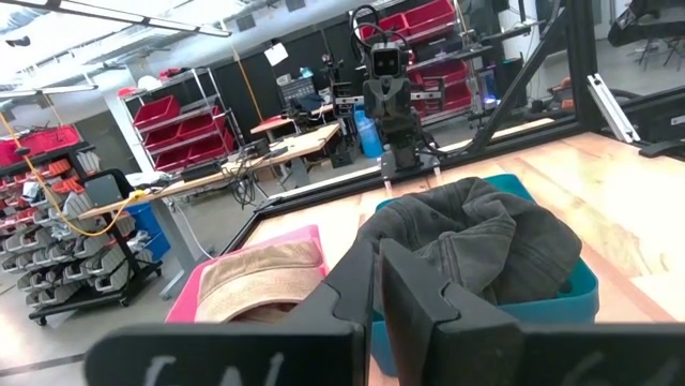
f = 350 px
**Is the spot at (x=102, y=56) farther from the camera than the grey hat at (x=471, y=241), or is it the other way around? Reply in plain English.**
The spot at (x=102, y=56) is farther.

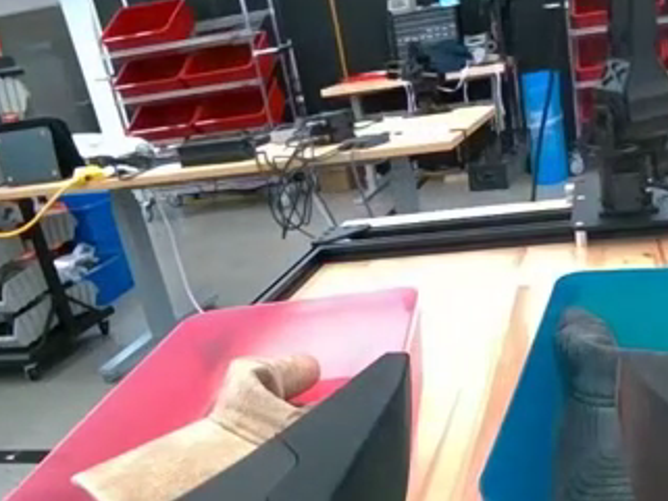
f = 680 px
**Is the red storage bins at (x=173, y=28) farther from the camera than the spot at (x=26, y=213), or is it the other way around? Reply in plain English.**
The red storage bins at (x=173, y=28) is farther.

